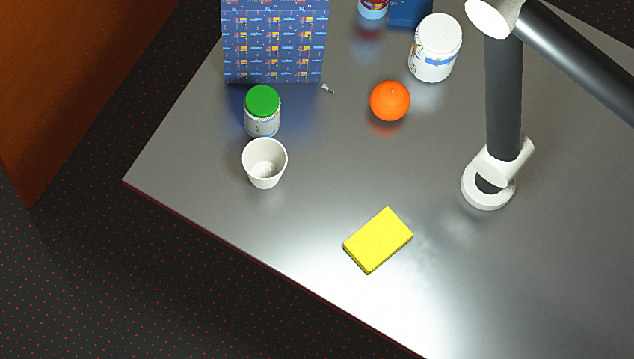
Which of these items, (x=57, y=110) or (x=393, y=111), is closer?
(x=393, y=111)

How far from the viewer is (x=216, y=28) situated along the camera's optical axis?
3191mm

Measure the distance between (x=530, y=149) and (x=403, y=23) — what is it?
420 millimetres

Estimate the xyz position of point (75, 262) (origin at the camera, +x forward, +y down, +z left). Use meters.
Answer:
(2.964, 0.205, 0.595)

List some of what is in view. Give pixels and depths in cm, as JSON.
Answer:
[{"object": "jar", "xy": [262, 111], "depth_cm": 219.4}, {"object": "sponge", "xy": [377, 241], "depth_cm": 221.5}]

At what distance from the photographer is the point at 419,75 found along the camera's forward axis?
7.689 ft

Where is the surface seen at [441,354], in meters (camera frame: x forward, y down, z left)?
(2.187, 0.318, -0.226)

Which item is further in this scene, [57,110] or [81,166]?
[81,166]

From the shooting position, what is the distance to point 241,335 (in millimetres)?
2925

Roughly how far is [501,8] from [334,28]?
745 millimetres

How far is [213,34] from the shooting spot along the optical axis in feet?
10.446

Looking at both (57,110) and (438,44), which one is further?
(57,110)

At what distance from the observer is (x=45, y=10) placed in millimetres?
2458

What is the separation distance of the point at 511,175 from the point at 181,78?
1267mm

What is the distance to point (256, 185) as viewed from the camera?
7.412ft

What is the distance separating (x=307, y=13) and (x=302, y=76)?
0.268 m

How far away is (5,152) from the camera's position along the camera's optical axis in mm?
2661

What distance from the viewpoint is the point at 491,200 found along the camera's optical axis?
88.65 inches
